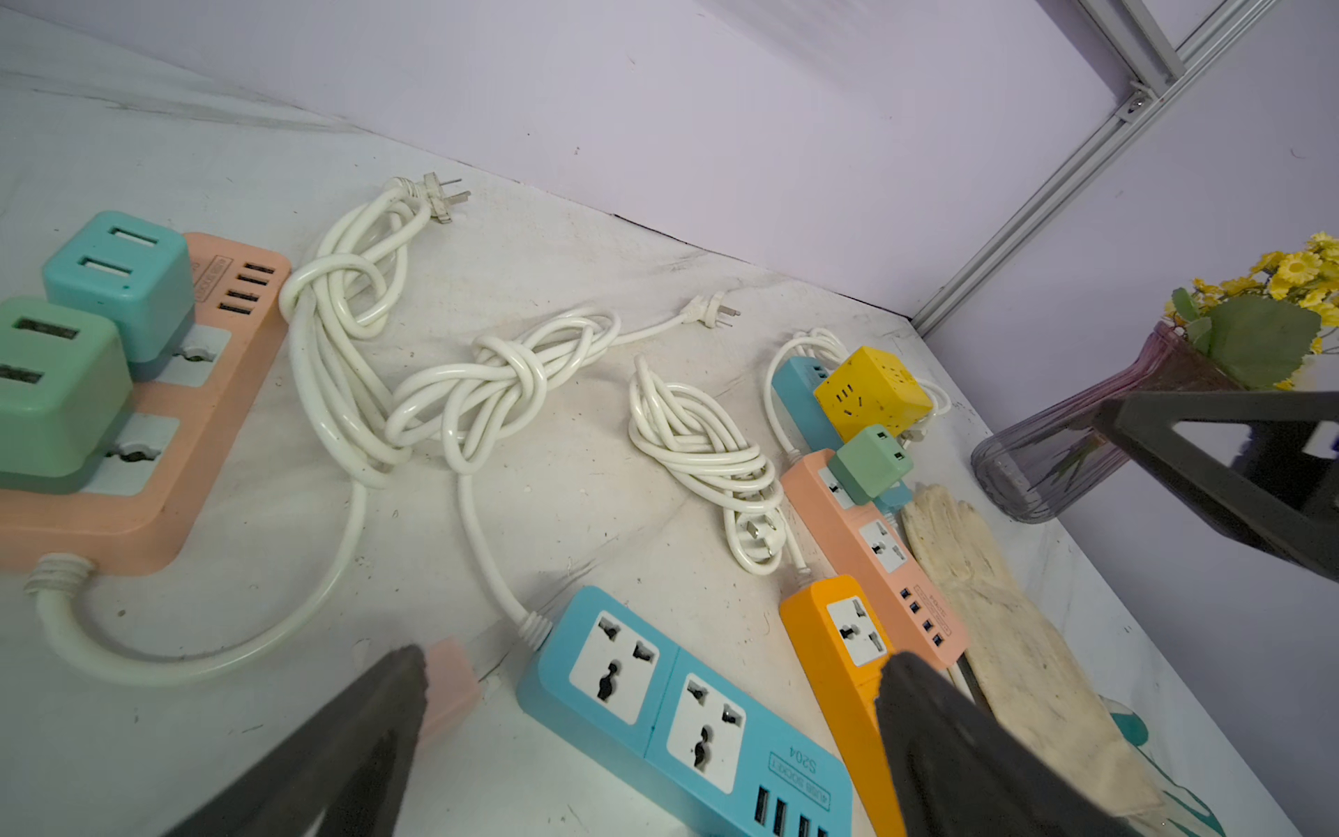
The real-world width of the teal plug near (872, 460) is close to 5.1 cm.
The teal plug near (872, 460) has a depth from the camera of 35.1 cm.
